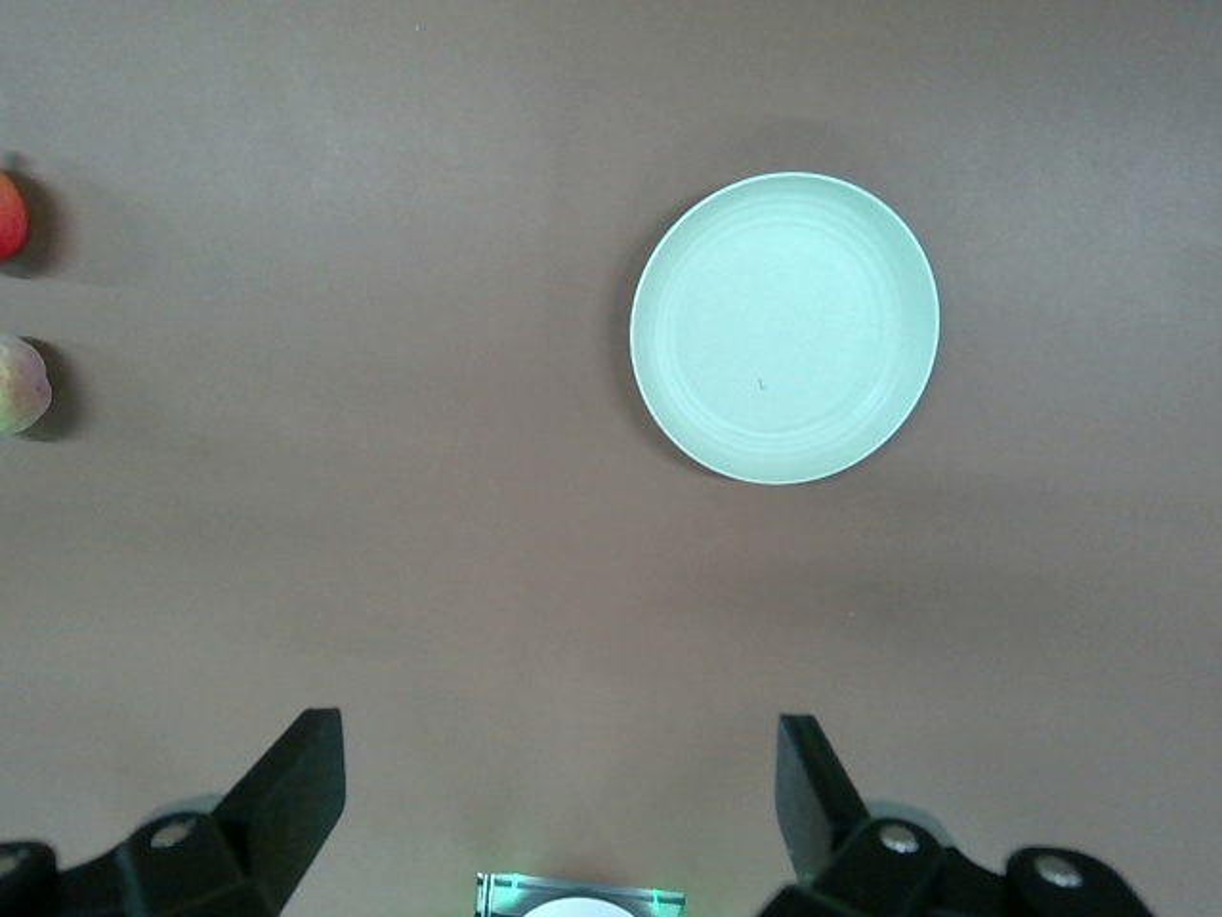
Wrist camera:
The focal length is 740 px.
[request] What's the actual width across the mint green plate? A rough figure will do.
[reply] About 9 inches, judging by the image.
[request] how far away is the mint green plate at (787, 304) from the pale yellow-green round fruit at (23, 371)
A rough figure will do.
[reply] 22 inches
